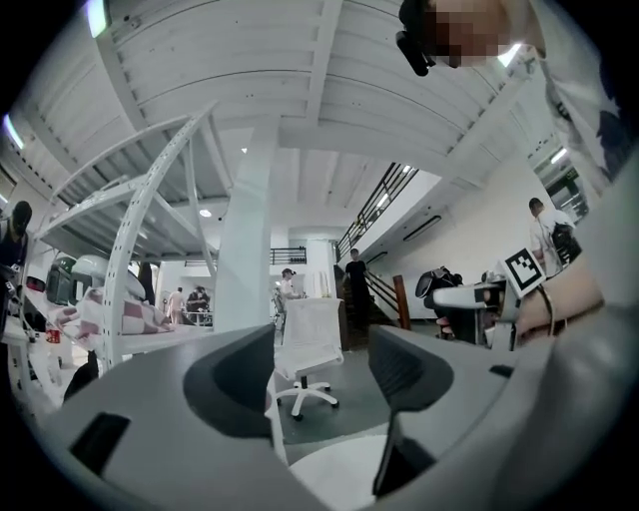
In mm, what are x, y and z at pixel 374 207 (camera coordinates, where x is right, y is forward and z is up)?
(1446, 3863, 1294)

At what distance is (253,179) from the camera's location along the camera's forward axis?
0.82 m

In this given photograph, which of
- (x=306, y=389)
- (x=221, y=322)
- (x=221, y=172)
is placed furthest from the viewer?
(x=306, y=389)

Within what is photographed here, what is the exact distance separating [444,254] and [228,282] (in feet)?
13.16

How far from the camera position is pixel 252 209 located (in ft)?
2.45

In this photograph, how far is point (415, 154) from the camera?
154.7cm

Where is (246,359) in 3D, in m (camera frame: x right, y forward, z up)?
(-0.035, 0.057, -0.048)

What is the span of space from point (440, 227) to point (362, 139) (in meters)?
2.93

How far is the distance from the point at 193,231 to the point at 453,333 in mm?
869

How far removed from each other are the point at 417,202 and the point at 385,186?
1.24m

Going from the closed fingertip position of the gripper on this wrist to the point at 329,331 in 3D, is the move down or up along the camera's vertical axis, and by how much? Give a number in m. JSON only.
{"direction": "down", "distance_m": 0.566}

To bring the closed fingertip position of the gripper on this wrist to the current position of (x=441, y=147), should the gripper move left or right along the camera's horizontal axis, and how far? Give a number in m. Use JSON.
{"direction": "right", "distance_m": 1.723}

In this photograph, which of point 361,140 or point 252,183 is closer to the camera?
point 252,183

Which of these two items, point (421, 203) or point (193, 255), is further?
point (421, 203)

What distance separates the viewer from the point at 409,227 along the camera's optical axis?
141.30 inches

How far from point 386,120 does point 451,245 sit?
2913 mm

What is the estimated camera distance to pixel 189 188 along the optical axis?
17.12 inches

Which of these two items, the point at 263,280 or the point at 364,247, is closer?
the point at 263,280

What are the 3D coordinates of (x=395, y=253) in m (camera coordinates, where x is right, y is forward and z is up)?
(2.352, 4.490, 0.051)

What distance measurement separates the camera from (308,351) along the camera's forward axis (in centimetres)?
94.8

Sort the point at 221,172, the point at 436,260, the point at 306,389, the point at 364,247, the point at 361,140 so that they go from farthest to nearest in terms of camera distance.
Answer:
the point at 364,247, the point at 436,260, the point at 361,140, the point at 306,389, the point at 221,172

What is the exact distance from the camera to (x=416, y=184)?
235.1 cm

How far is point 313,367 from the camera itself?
2.862ft

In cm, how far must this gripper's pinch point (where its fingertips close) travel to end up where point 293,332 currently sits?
97.6

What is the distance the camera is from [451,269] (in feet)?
9.05

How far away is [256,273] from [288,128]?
1.41 meters

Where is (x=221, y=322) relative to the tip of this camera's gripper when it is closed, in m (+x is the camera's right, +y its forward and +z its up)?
(-0.434, 0.429, -0.237)
